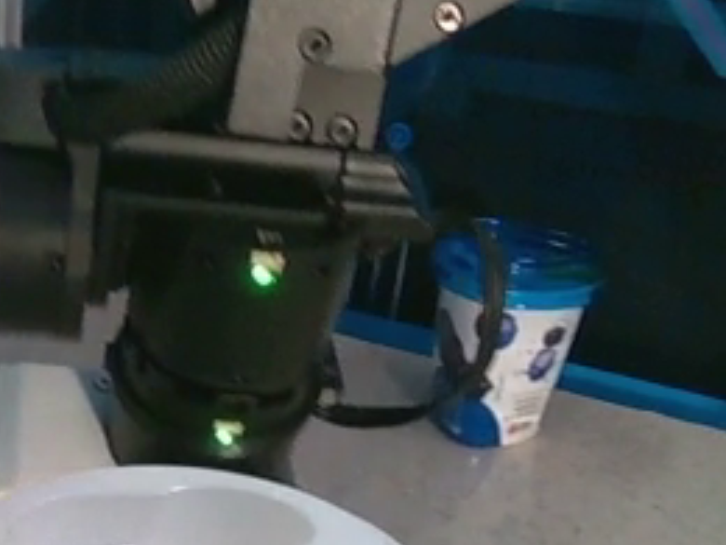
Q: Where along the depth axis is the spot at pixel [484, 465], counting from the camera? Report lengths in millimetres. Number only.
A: 609
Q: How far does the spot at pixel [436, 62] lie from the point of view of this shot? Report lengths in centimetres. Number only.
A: 77.7
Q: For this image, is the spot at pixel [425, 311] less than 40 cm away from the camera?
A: Nope
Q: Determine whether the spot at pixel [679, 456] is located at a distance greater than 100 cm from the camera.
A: Nope
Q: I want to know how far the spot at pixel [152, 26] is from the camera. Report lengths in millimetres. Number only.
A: 836
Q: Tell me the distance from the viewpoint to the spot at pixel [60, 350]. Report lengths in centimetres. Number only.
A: 61.4
